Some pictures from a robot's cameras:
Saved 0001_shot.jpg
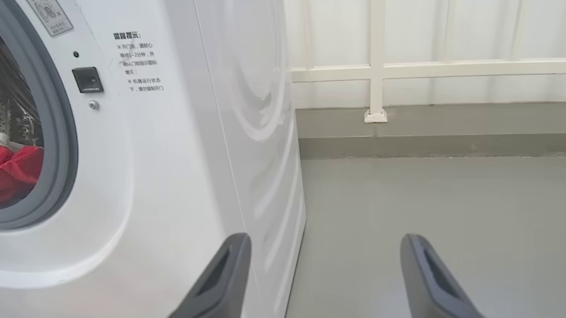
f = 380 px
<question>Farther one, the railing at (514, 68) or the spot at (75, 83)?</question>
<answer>the railing at (514, 68)</answer>
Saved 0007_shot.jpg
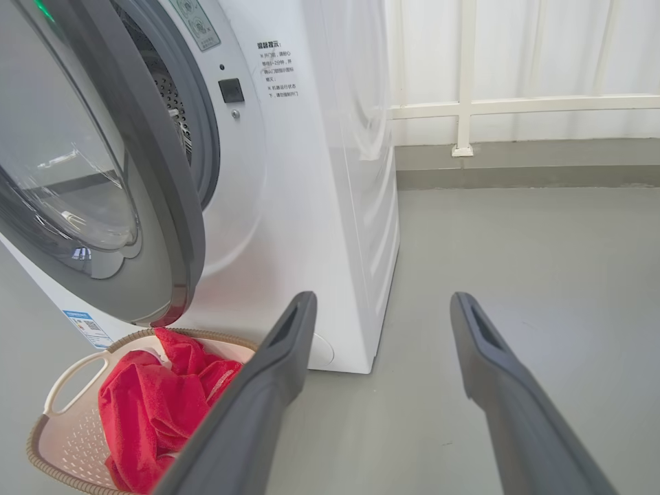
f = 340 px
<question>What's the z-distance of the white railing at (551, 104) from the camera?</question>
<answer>87.7 centimetres</answer>
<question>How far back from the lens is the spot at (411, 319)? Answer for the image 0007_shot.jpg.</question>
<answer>62.2 centimetres</answer>
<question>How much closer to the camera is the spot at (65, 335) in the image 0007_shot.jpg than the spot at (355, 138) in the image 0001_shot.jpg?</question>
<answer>19.2 centimetres</answer>
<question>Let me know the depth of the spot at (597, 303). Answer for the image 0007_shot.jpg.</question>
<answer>55.5 centimetres</answer>
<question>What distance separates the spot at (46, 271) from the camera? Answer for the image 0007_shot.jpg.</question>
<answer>48.6 centimetres</answer>
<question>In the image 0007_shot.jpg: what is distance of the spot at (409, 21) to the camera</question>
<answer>87.3 centimetres</answer>
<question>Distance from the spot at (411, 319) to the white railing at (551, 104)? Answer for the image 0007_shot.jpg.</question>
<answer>76.4 centimetres</answer>
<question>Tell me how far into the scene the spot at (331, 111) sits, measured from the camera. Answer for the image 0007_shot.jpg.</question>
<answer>33.2 centimetres</answer>
